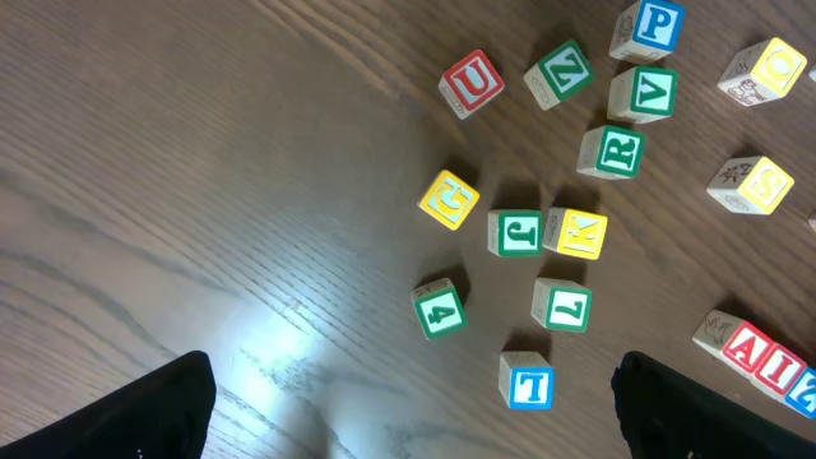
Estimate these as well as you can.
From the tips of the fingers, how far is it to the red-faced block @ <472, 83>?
21.6 cm.
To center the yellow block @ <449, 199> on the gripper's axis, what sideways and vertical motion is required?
Right by 2.5 cm, then down by 2.9 cm.
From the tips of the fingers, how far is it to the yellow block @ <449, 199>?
18.5 cm.
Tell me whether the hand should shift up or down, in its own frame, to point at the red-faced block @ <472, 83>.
Up.
